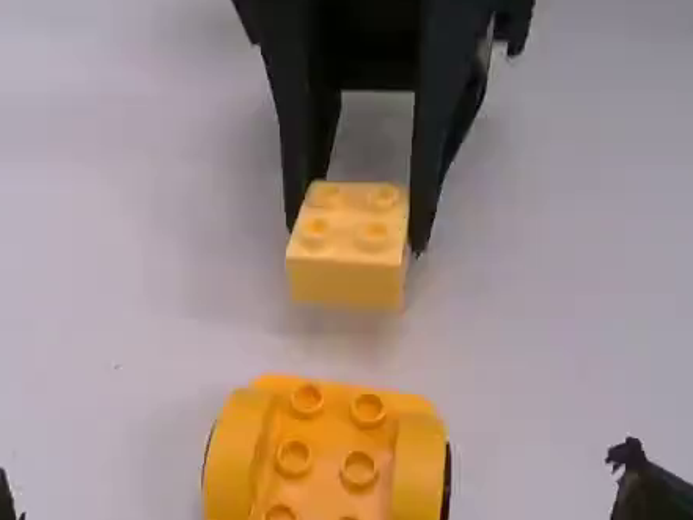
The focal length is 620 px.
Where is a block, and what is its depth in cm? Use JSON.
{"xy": [346, 256], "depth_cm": 16.5}
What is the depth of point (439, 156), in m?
0.175
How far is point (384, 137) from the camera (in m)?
0.266
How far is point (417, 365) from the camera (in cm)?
19.4
